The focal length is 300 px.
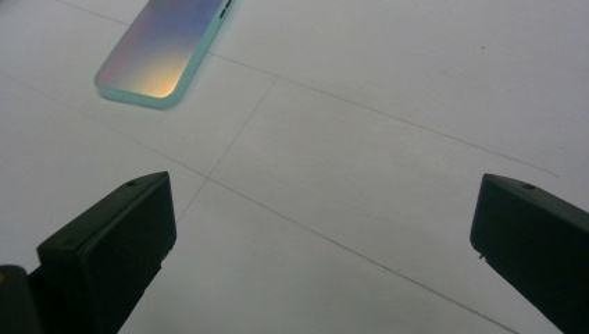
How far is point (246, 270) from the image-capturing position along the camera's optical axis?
171mm

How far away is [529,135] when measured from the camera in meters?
0.187

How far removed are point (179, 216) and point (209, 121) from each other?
71mm

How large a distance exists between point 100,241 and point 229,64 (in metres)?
0.204

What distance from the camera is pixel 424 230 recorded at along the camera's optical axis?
170 mm

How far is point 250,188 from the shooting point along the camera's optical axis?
0.631ft

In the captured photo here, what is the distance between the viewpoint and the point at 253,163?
0.199 meters

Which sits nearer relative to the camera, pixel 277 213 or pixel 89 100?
pixel 277 213

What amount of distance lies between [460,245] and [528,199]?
0.336 feet

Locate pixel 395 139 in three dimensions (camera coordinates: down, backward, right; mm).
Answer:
(-17, -196, 66)

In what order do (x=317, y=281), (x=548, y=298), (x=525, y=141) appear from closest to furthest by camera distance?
(x=548, y=298) → (x=317, y=281) → (x=525, y=141)

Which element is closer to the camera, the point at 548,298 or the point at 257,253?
the point at 548,298

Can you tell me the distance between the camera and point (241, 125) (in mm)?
214

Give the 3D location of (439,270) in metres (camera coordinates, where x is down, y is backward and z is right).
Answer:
(0.055, -0.160, 0.078)

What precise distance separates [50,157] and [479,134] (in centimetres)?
29.8

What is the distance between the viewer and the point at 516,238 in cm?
7.7

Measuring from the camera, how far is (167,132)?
0.218 meters

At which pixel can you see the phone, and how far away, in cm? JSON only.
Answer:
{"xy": [163, 45], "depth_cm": 24.5}
